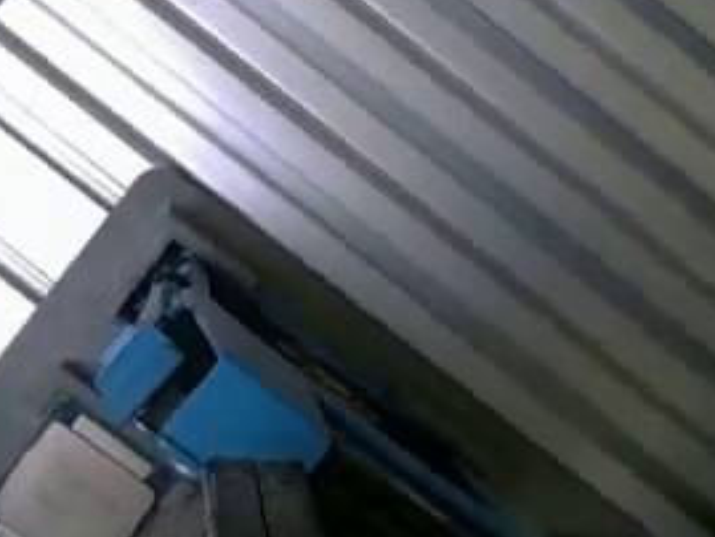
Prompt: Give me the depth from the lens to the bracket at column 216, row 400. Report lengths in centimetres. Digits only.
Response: 19.0

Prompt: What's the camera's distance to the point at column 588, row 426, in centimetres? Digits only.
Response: 36.9

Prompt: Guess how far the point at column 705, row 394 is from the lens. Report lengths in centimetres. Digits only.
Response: 37.5

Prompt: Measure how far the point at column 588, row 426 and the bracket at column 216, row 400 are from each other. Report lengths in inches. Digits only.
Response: 8.1

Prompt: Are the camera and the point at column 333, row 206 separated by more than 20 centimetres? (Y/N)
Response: Y

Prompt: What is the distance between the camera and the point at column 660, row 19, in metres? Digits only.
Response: 0.358

